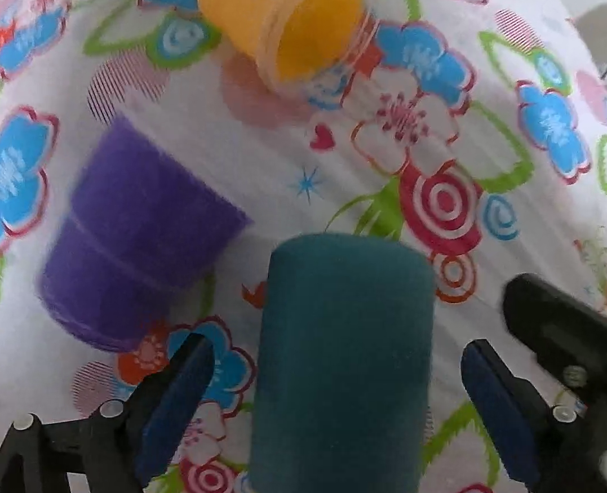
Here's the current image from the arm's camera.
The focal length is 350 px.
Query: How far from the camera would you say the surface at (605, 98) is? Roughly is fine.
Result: 22 cm
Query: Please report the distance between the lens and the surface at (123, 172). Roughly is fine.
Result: 9 cm
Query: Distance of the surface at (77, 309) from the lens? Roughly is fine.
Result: 10 cm
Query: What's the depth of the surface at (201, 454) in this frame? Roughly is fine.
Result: 14 cm
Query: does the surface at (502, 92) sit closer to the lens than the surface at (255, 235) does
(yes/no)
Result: no
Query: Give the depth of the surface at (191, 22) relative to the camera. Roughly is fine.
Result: 18 cm
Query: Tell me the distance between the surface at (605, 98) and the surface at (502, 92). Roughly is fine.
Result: 16 cm
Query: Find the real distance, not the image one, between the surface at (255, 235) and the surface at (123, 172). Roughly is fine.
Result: 8 cm
